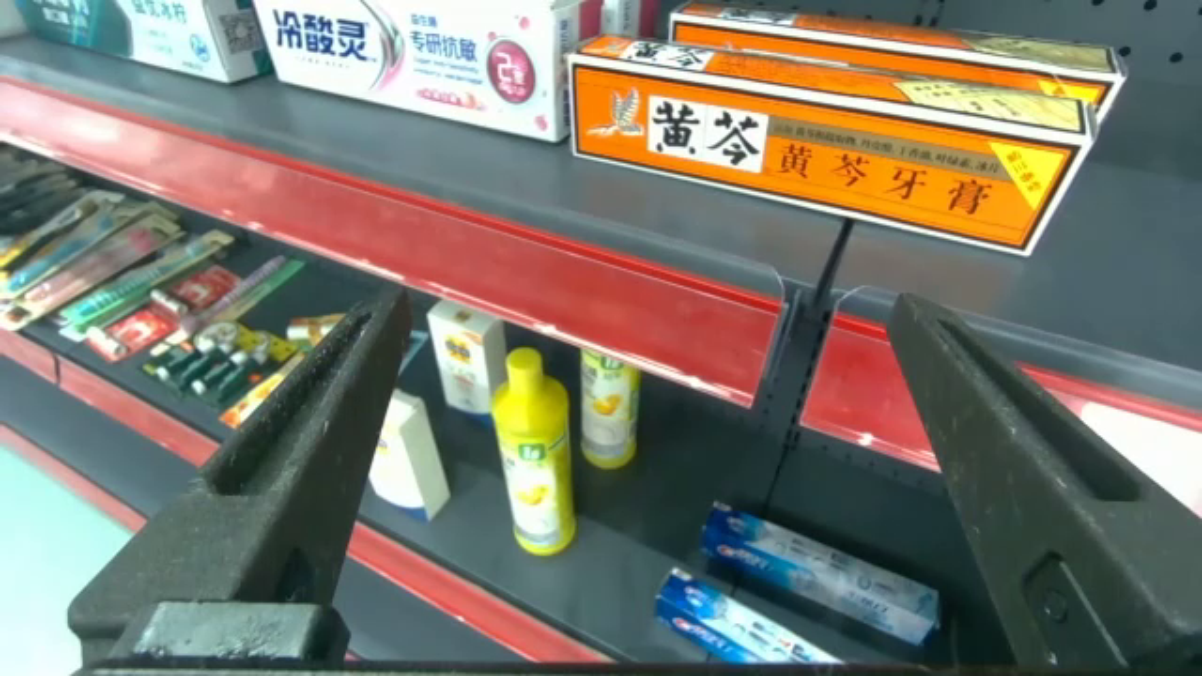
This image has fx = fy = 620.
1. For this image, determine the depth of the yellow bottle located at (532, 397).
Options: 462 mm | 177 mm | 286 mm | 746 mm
462 mm
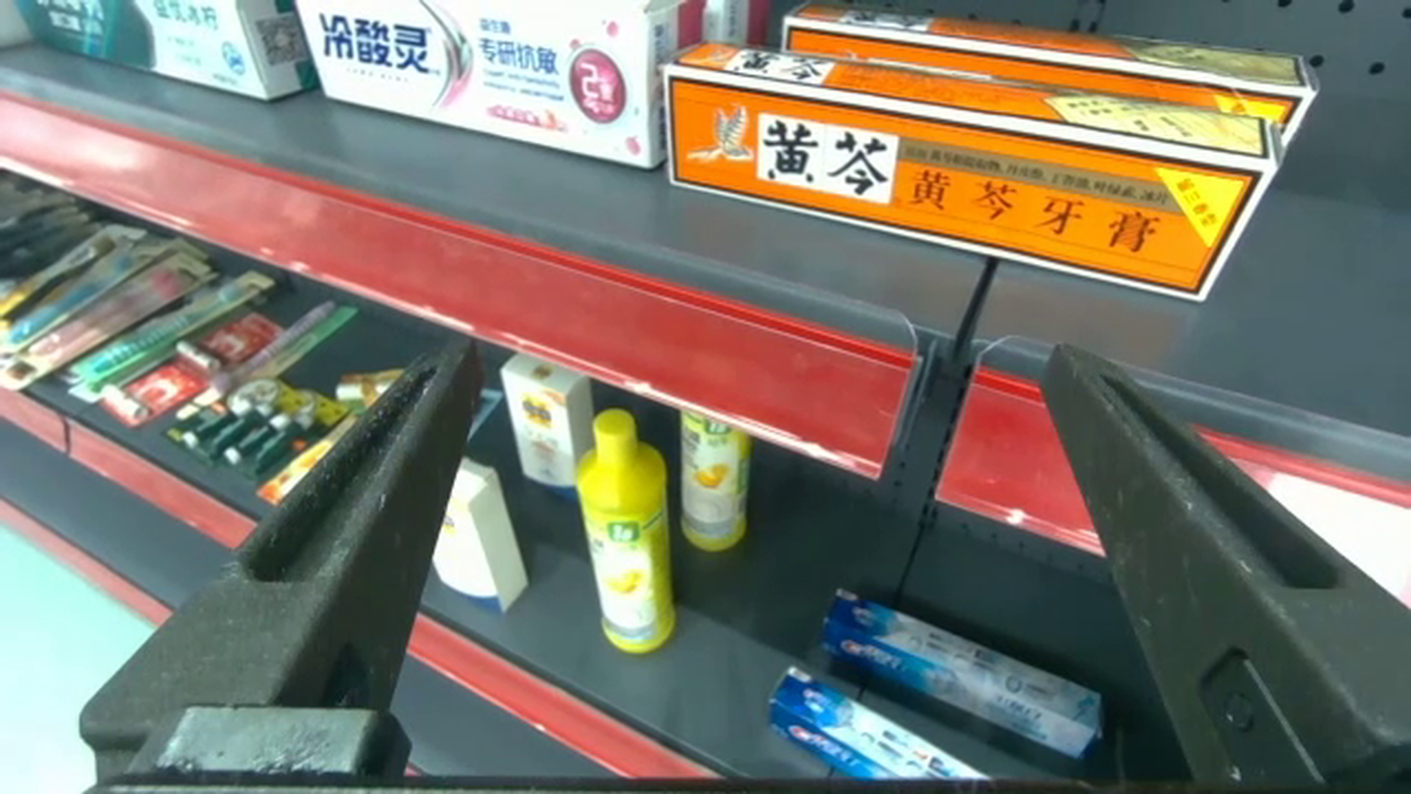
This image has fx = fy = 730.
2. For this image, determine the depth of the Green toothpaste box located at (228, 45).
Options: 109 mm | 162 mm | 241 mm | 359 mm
359 mm
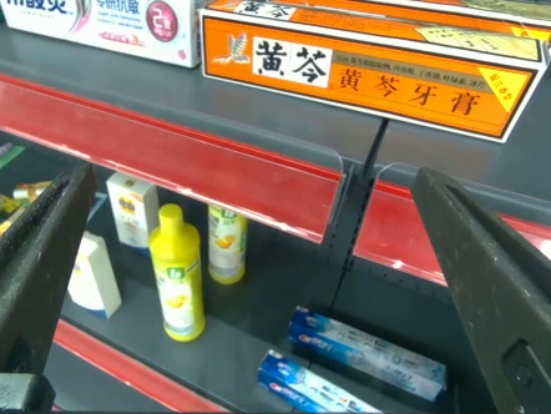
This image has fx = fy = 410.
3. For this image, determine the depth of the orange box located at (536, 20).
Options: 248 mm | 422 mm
248 mm
